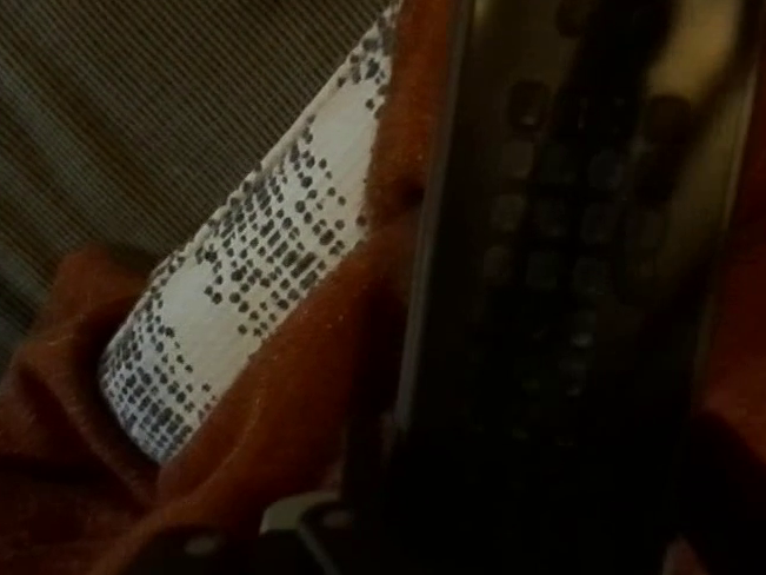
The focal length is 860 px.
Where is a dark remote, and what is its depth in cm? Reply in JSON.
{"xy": [608, 32], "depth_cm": 13.8}
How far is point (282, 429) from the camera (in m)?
0.357
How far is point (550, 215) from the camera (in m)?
0.144
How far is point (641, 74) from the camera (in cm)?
13.8
